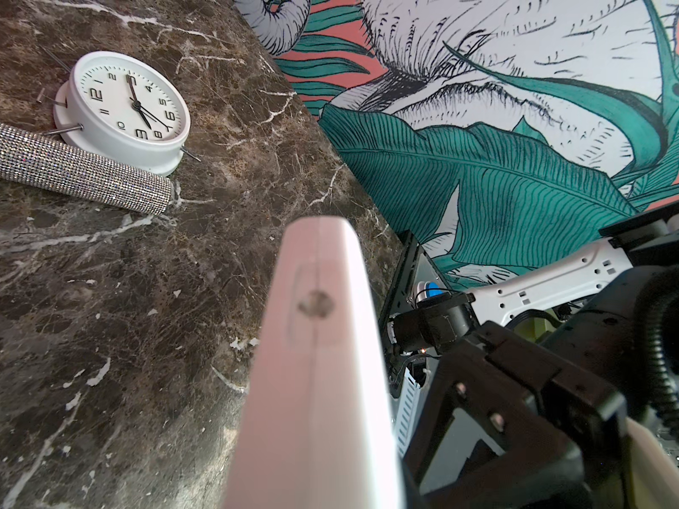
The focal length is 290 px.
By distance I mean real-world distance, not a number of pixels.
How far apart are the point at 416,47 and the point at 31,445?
71.6 centimetres

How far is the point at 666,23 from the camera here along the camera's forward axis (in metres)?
0.434

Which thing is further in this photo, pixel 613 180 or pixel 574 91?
pixel 613 180

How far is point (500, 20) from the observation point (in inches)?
19.40

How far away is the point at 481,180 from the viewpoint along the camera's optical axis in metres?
0.635

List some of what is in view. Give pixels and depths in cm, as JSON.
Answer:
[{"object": "multicoloured sprinkle tube", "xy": [43, 162], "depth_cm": 21.3}, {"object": "round white clock", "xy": [127, 105], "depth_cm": 27.2}]

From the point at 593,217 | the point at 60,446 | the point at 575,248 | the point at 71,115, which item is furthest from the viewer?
the point at 575,248

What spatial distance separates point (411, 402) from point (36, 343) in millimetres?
482

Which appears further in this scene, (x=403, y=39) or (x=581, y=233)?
(x=581, y=233)

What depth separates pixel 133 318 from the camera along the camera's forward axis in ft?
0.827

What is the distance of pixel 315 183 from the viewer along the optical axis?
53.5cm

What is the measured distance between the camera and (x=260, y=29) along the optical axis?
0.639 m

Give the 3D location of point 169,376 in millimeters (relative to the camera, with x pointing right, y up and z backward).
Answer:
(-156, -103, -258)

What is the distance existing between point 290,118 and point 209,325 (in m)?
0.412

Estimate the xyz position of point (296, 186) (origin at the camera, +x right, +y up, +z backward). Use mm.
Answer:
(-78, 111, -491)

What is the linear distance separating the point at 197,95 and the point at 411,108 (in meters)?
0.425

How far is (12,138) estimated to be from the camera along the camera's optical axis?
20.0 centimetres

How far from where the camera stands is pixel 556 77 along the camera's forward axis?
0.507 metres
